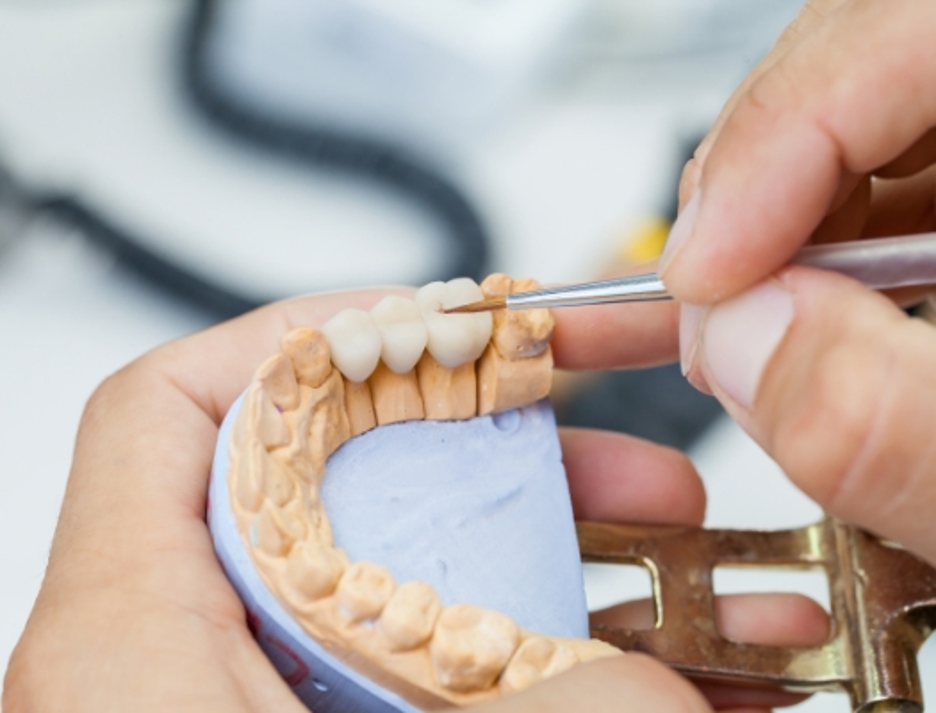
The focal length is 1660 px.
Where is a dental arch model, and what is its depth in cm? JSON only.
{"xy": [359, 403], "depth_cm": 23.0}
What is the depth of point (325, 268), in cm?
33.3
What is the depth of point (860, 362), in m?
0.182
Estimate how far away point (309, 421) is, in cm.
21.9
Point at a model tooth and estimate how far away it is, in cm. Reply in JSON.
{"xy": [453, 327], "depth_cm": 22.9}
